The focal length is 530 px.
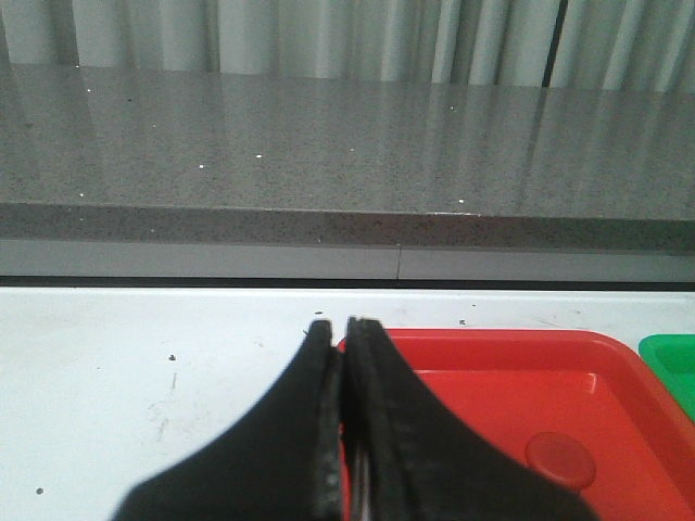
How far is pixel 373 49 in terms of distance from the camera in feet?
3.687

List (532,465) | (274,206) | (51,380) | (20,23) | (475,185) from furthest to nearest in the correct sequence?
(20,23), (475,185), (274,206), (51,380), (532,465)

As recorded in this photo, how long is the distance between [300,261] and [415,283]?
0.437ft

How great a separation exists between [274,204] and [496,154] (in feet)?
1.122

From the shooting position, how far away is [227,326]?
522 millimetres

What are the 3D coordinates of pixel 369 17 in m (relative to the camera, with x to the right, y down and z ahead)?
(0.044, -0.449, 1.098)

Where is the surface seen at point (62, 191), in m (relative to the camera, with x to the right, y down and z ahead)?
(-0.294, -0.046, 0.551)

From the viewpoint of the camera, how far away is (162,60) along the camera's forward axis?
1.088 m

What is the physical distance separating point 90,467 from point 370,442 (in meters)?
0.369

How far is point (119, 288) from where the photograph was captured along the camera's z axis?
1.875ft

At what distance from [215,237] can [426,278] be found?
235 millimetres

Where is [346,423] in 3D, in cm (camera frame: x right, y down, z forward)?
(0.0, 3.7, 10.5)

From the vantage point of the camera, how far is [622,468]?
1.285 feet

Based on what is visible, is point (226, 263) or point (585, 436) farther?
point (226, 263)

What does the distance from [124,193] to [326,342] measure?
503mm

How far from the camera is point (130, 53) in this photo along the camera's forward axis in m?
1.097

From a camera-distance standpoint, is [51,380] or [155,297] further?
[155,297]

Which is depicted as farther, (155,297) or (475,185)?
(475,185)

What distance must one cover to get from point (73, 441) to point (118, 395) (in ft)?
0.160

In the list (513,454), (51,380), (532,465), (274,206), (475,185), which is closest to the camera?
(532,465)

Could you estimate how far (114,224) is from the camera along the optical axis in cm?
53.8

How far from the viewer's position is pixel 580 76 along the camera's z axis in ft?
3.847

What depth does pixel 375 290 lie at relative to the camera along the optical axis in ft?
1.940
